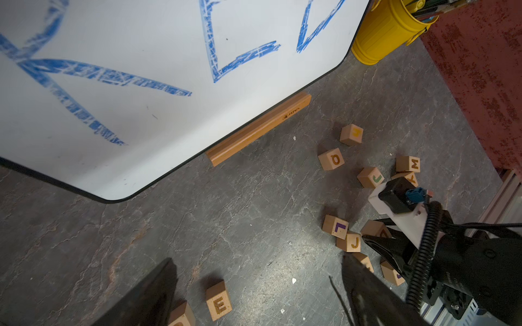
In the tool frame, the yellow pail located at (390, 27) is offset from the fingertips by 9 inches right, 6 inches up and 13 inches forward.
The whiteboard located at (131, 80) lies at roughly 6 inches from the camera.
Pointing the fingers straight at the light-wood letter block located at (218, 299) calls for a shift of 2 inches left and 8 inches down.
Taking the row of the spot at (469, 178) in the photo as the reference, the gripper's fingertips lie below it.
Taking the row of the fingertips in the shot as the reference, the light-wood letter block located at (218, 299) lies below it.
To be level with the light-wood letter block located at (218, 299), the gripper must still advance 4 inches.
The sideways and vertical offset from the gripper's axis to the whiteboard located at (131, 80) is 4 inches left and 3 inches up.
